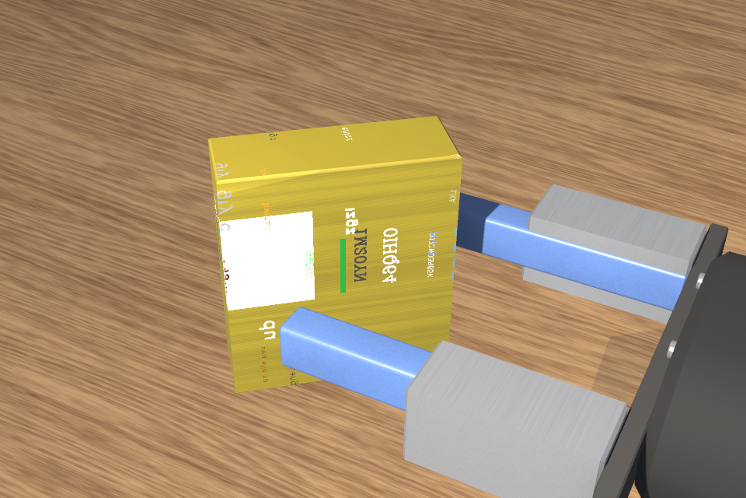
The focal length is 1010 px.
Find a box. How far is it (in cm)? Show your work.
Location: (334, 235)
Edges: (220, 265), (455, 242)
Size in the image = √((455 − 220)² + (265 − 242)²) = 236 px
Physical size ≈ 7.5 cm
Depth = focal length × physical size / size in the image = 1010 × 7.5 / 236 = 32.1 cm
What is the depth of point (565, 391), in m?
0.265
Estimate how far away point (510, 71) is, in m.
2.034
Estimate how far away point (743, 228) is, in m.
1.781
